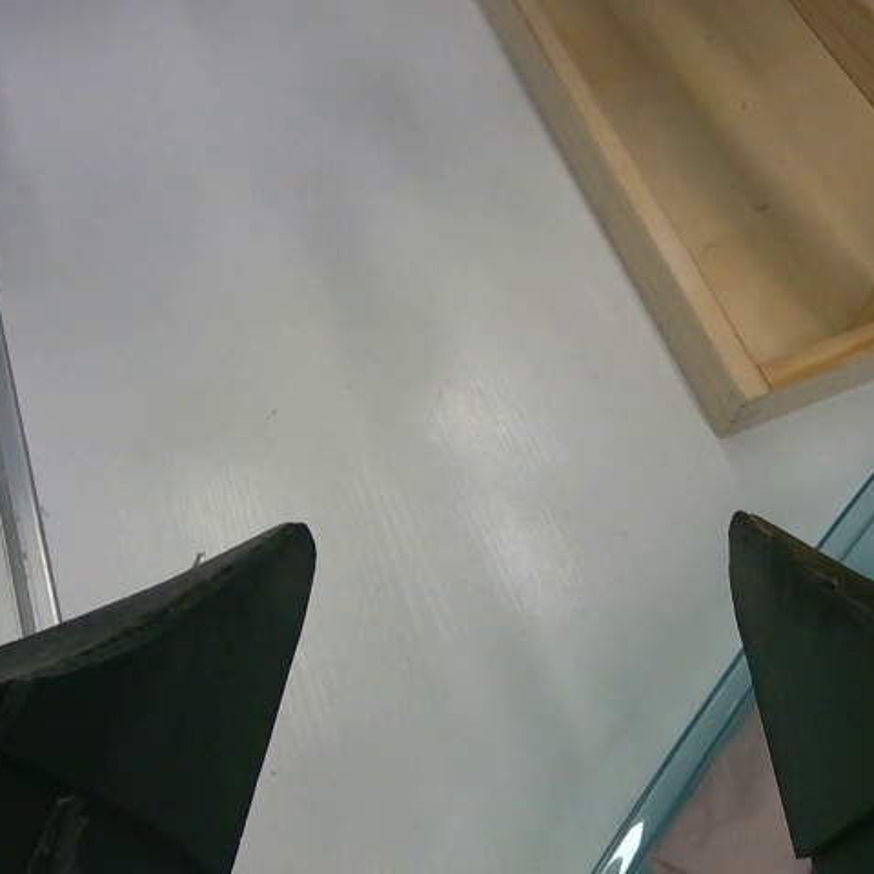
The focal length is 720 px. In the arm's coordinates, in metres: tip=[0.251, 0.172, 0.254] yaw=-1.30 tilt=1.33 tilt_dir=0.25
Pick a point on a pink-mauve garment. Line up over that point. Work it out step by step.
Pink-mauve garment: at (729, 829)
Going straight down, the gripper lands at: (518, 685)
Error right in the picture ≈ 0.089 m
Error up in the picture ≈ -0.065 m
Picture right, in the arm's axes = (cos(yaw), sin(yaw)) = (cos(-1.30), sin(-1.30)) = (0.267, -0.964)
Picture up, in the arm's axes = (-sin(yaw), cos(yaw)) = (0.964, 0.267)
Move = error right · picture right + error up · picture up = 0.089 · (0.267, -0.964) + (-0.065) · (0.964, 0.267) = (-0.039, -0.103) m
Target = tip + move = (0.251, 0.172) + (-0.039, -0.103) = (0.212, 0.069) m
Distance to move = √((-0.039)² + (-0.103)²) = 0.110 m
Lined up before moving (within 0.02 m)? 0.110 ≥ 0.02, so no
